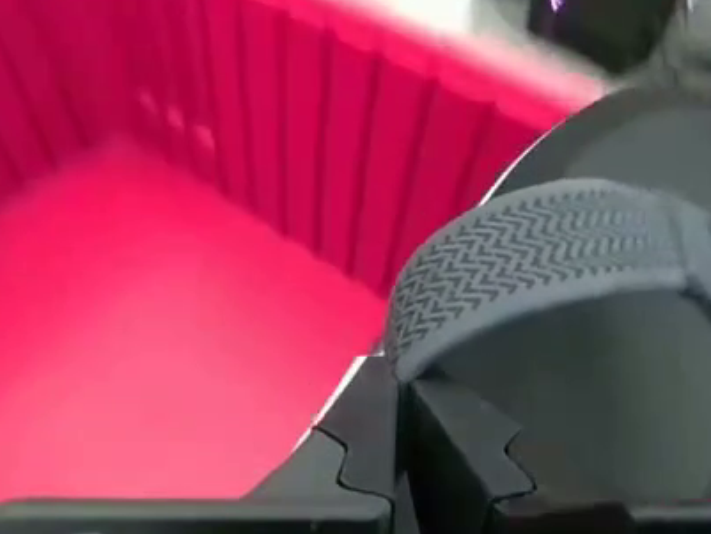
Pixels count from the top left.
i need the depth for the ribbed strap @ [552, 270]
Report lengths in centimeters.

10.5 cm

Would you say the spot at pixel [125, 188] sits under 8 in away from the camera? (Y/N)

N

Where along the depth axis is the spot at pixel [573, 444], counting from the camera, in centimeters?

14.1 cm

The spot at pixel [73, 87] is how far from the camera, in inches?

16.1 in

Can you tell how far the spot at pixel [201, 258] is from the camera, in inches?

16.7 in

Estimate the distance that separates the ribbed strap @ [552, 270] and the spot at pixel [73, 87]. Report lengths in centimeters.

40.8 cm

